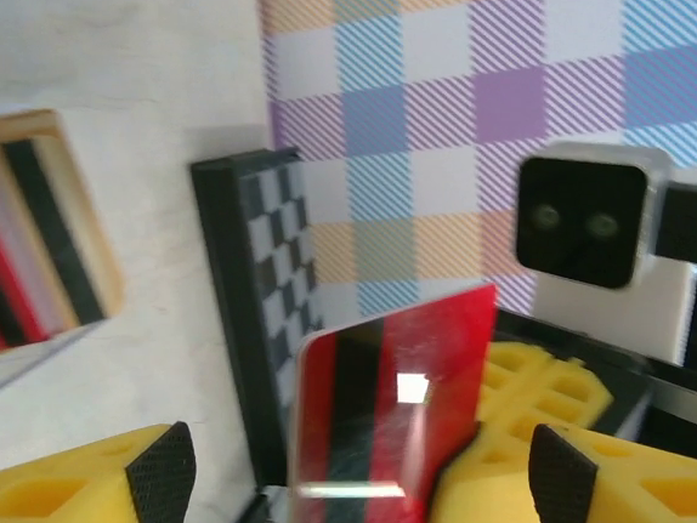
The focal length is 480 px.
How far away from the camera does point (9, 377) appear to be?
0.25 m

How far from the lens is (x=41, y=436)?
26.7 cm

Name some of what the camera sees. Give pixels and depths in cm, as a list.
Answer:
- red card [389,426]: 9.3 cm
- rack [88,232]: 21.3 cm

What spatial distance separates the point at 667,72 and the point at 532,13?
173 mm

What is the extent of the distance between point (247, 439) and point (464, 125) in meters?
0.46

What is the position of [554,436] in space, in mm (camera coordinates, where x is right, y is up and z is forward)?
(36, -30, 81)

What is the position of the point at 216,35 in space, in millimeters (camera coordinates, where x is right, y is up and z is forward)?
(-132, 227, 482)

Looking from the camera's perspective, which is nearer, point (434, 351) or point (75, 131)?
point (434, 351)

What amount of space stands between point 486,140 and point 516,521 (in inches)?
22.60

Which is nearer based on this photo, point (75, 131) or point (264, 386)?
point (75, 131)

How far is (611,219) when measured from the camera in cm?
14.3

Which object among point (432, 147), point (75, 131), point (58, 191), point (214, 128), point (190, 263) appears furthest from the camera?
point (432, 147)

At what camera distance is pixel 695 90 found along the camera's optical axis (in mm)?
549

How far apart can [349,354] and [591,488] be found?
42 millimetres

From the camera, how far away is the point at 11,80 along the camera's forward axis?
262 millimetres

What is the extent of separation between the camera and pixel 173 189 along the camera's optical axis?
0.40 metres

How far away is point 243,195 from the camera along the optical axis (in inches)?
17.04

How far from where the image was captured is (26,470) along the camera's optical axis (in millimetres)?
70
